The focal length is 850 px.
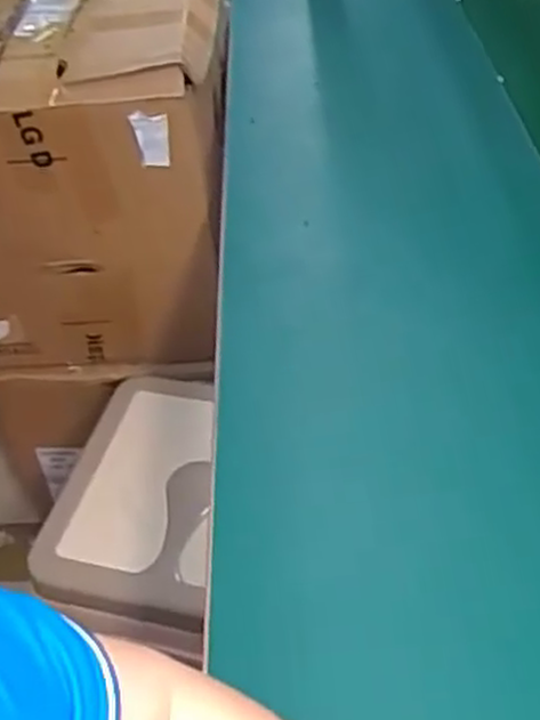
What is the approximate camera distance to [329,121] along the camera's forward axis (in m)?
1.031

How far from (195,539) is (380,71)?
2.034ft

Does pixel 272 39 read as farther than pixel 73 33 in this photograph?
Yes

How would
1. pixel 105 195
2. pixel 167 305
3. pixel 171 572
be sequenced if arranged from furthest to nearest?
pixel 167 305 → pixel 105 195 → pixel 171 572

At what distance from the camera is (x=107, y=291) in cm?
108.9

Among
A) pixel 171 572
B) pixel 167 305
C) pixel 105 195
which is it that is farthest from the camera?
pixel 167 305

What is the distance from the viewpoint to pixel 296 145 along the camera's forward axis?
3.355 feet

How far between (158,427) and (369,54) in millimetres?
560

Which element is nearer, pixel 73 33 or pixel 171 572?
pixel 171 572

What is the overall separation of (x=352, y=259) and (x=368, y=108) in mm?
229

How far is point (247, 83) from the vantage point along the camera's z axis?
3.655ft

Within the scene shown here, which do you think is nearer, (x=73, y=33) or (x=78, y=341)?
(x=73, y=33)

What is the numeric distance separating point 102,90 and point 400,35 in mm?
443

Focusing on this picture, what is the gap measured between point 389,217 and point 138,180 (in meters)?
0.290

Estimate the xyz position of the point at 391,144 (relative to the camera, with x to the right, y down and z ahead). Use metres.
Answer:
(0.143, -0.254, 0.985)

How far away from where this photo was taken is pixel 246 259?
968 mm

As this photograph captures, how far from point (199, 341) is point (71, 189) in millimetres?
284

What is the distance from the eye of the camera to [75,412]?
4.105 ft

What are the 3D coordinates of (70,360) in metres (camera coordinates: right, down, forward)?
(-0.277, -0.001, 1.181)

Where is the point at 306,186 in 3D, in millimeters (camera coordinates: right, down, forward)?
(43, -205, 989)

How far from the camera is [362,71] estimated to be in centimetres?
108.1

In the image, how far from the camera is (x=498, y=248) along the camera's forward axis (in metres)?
0.876

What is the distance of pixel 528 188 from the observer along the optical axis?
2.928 feet
